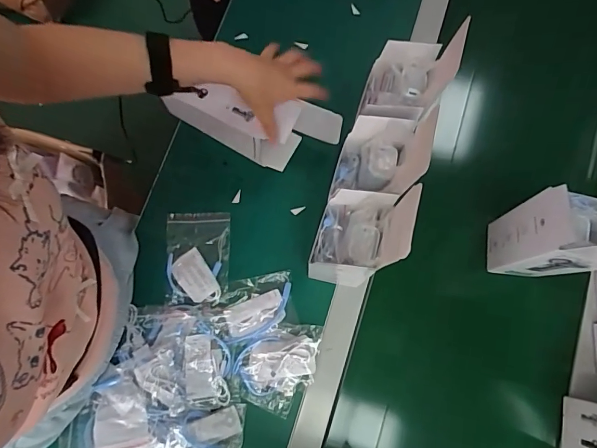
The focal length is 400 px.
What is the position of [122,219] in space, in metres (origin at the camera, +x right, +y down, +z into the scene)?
(-0.245, -0.005, 0.574)

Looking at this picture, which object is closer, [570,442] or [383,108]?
[383,108]

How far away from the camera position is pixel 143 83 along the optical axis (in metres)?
0.44

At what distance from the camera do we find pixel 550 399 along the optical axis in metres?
0.65

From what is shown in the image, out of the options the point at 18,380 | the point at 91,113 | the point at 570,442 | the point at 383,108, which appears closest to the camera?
the point at 18,380

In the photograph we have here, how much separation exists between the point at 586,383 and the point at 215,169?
614 millimetres

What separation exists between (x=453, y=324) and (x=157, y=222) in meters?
0.57

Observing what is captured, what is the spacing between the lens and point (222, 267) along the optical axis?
565 millimetres

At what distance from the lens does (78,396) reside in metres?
0.46

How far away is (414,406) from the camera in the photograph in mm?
740

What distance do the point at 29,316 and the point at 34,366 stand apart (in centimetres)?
3.4

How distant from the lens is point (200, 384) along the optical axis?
20.06 inches

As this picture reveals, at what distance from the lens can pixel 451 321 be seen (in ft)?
2.50

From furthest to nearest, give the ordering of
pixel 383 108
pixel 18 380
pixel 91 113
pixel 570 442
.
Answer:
pixel 91 113 > pixel 570 442 > pixel 383 108 > pixel 18 380

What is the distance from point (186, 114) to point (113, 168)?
0.54 m

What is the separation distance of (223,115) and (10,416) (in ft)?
1.35

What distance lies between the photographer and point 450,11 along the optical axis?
749mm

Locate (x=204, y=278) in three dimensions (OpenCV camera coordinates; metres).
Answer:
(-0.129, 0.076, 0.553)

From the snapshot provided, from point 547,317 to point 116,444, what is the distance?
69.5 centimetres

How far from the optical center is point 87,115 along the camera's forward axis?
0.94m

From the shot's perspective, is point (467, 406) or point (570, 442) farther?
point (467, 406)

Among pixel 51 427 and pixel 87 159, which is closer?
pixel 51 427

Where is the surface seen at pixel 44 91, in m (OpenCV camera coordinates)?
(-0.244, -0.127, 0.407)
